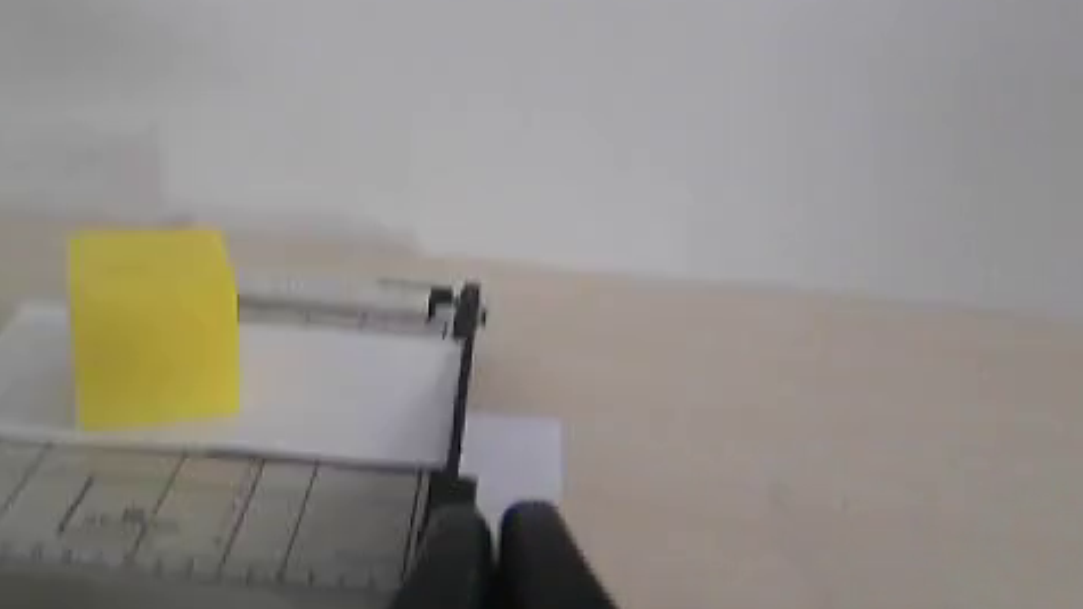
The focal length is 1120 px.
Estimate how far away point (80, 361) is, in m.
0.426
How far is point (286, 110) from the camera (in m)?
0.675
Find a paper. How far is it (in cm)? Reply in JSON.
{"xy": [151, 290], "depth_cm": 42.8}
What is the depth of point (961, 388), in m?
0.614
